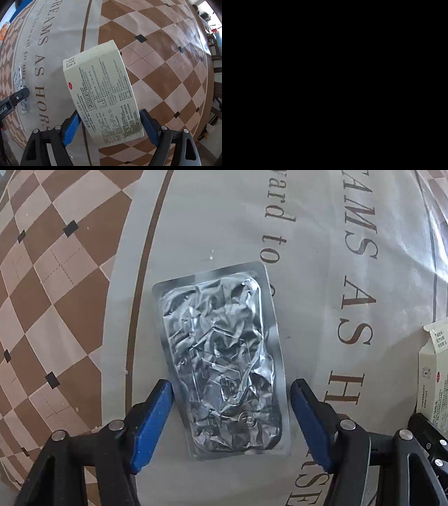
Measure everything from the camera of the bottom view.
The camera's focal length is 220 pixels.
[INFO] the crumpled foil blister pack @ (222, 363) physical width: 0.056 m.
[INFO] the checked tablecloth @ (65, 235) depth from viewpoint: 0.105 m.
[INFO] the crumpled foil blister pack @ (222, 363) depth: 0.101 m.
